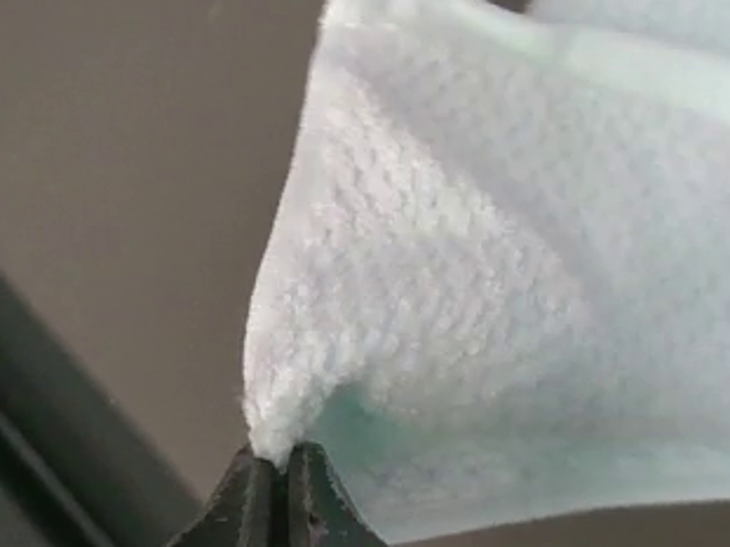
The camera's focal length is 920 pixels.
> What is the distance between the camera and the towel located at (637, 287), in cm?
16.4
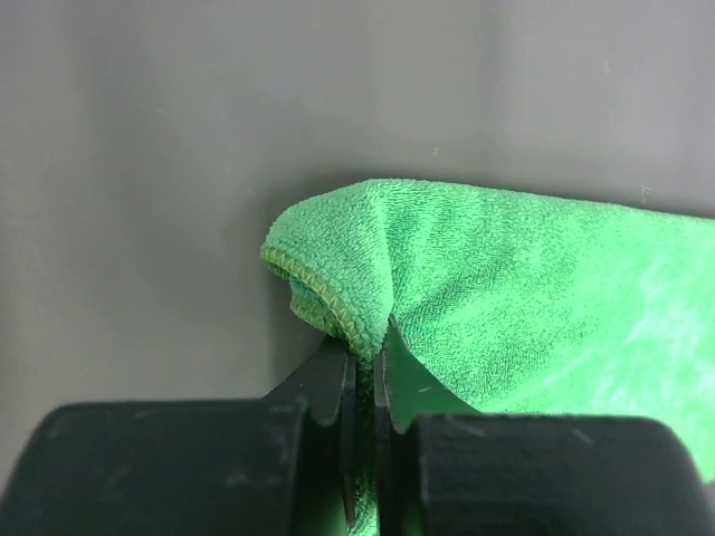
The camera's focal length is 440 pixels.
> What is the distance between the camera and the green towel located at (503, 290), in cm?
14.9
